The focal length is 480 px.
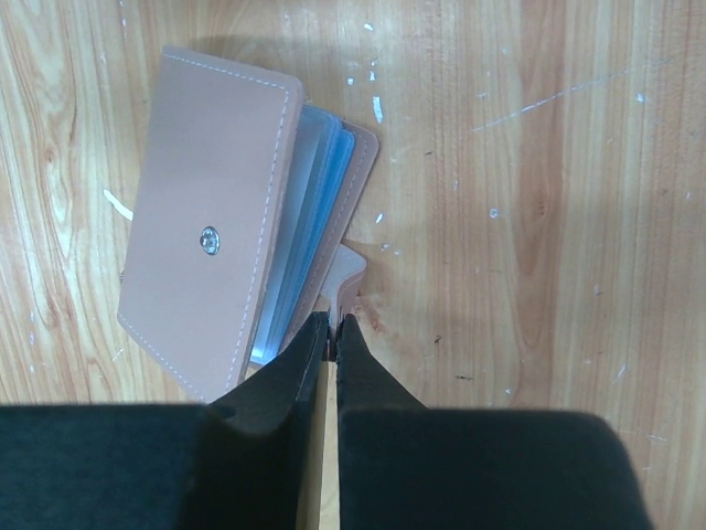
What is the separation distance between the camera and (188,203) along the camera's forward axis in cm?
14.6

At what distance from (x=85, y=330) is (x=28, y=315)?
30 millimetres

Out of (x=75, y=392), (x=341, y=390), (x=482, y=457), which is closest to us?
(x=482, y=457)

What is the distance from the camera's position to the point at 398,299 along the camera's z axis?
18.1 cm

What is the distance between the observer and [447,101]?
6.26 inches

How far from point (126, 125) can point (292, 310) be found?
0.098 meters

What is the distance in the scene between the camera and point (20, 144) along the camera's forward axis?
0.194 meters

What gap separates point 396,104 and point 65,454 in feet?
0.497

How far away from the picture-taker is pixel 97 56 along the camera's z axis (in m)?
0.178

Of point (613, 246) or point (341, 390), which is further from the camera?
point (613, 246)

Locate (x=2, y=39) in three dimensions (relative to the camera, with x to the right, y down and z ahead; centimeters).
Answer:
(-13.7, -8.9, 18.4)

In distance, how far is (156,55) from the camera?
0.570 ft

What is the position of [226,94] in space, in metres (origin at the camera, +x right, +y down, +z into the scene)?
(-0.035, -0.047, 0.130)

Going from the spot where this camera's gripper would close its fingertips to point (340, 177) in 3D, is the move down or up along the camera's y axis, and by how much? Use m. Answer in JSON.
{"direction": "up", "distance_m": 0.049}

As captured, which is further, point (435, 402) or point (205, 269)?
point (435, 402)

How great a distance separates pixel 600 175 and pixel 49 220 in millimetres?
217

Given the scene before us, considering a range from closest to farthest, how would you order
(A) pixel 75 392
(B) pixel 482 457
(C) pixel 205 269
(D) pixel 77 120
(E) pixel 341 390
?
(B) pixel 482 457 < (E) pixel 341 390 < (C) pixel 205 269 < (D) pixel 77 120 < (A) pixel 75 392

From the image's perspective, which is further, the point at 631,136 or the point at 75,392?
the point at 75,392

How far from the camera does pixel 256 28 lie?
6.48 inches

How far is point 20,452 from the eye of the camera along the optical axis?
3.2cm

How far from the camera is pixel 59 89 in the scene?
185 mm

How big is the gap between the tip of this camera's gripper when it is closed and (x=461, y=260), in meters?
0.055

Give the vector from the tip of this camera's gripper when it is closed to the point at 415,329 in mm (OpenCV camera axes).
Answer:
(30, 6, 34)

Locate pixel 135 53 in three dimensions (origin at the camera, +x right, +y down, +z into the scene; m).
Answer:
(-0.081, -0.079, 0.175)

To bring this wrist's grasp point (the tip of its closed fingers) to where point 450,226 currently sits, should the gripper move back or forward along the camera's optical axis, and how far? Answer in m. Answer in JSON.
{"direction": "forward", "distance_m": 0.021}

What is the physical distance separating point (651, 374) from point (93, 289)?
0.226 metres

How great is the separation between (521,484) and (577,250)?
150mm
